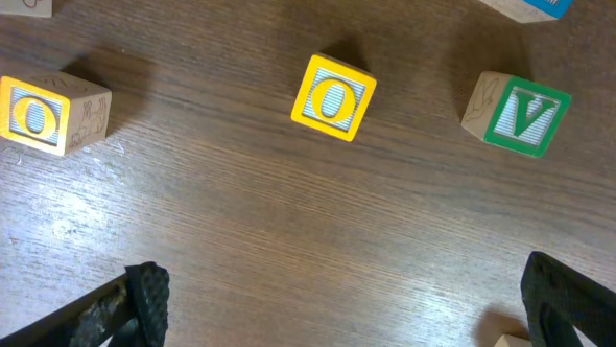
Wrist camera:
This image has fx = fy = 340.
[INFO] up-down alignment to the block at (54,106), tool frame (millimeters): up 27
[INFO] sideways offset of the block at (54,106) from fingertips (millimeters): left 127
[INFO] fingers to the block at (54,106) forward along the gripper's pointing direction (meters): 0.077
